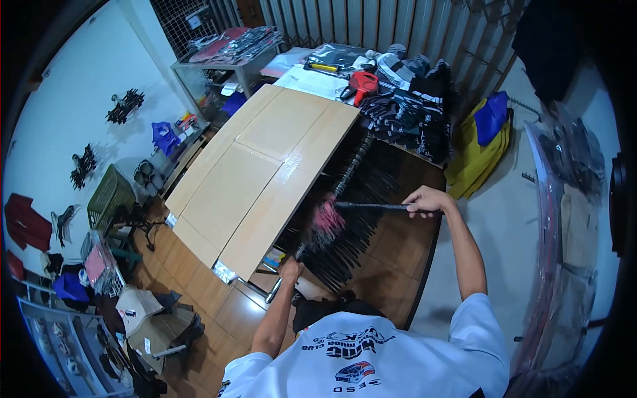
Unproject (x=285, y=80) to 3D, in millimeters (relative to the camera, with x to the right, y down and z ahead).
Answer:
(-147, -623, 882)

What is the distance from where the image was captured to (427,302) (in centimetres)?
118.9

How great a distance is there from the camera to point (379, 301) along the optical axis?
1.389m

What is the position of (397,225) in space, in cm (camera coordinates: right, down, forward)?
(67.7, 17.6, 157.3)

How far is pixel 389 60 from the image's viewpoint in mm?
711

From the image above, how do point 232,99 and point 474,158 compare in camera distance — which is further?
point 232,99

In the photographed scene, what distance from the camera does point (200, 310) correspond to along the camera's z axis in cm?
140.4

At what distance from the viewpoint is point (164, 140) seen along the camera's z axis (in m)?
1.463

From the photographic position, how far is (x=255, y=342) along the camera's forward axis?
1.293 feet

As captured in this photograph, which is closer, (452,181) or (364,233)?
(364,233)

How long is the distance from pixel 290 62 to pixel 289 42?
1.292m

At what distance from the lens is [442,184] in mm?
2244

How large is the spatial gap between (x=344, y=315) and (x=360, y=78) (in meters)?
0.926

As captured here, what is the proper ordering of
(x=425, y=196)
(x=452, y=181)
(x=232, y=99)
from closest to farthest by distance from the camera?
(x=425, y=196) → (x=452, y=181) → (x=232, y=99)

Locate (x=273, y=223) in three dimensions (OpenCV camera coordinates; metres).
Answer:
(-0.124, 0.058, 0.605)

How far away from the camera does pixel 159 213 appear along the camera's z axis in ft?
6.035

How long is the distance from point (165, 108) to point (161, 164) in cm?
58.2

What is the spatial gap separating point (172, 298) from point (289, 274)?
5.439 ft

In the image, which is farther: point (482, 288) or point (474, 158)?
point (474, 158)

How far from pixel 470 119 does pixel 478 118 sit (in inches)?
7.44

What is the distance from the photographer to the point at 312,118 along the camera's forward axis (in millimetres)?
748

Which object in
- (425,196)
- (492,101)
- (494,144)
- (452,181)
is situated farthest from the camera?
(452,181)

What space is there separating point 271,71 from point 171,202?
985 millimetres
